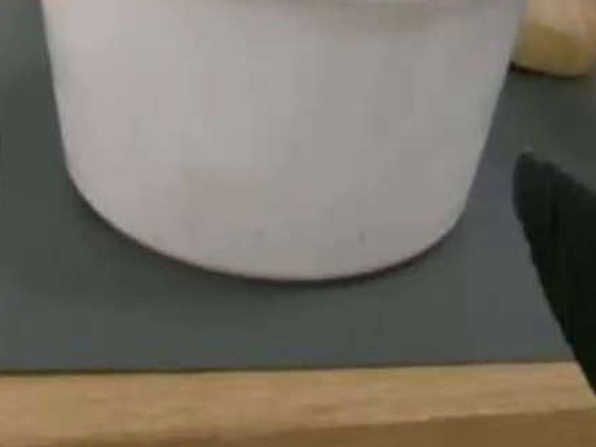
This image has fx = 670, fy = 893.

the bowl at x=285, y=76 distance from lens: 226 mm
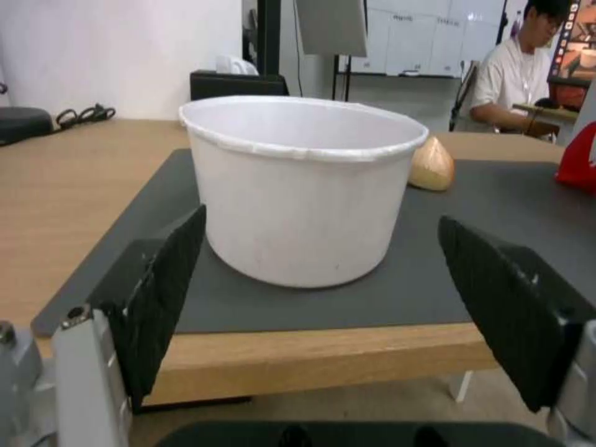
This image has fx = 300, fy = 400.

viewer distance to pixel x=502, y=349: 92 mm
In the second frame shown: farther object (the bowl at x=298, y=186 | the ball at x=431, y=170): the ball
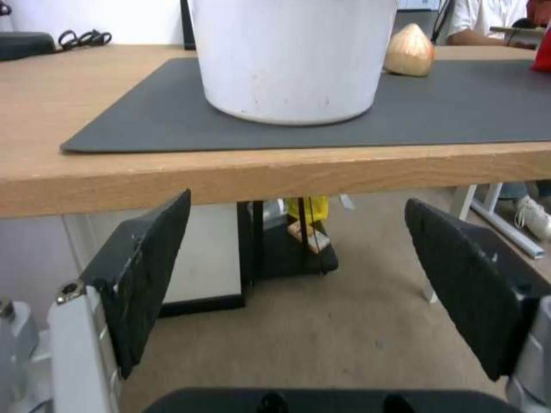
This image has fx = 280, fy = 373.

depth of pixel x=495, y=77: 487 mm
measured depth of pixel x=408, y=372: 964 mm
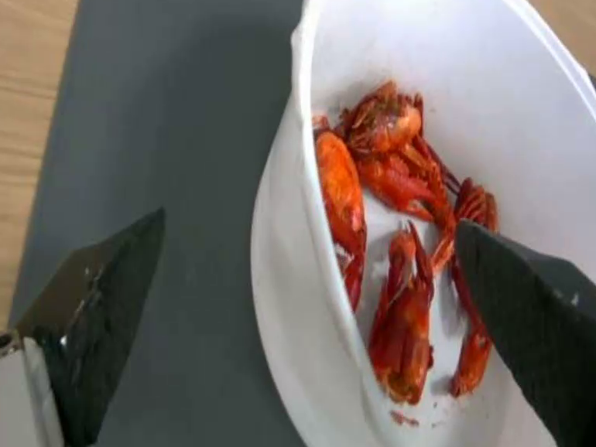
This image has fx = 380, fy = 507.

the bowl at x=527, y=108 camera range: 243 mm
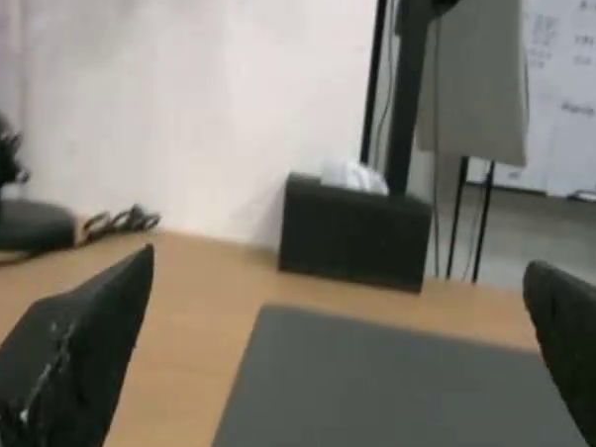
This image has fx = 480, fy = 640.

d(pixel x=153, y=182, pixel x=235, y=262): 204 mm
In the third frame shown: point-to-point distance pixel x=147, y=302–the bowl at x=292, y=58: 193 mm
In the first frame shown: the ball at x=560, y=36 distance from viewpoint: 468 mm
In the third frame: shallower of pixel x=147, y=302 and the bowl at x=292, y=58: pixel x=147, y=302
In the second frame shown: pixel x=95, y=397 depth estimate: 61 mm
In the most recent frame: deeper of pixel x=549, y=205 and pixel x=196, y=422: pixel x=549, y=205
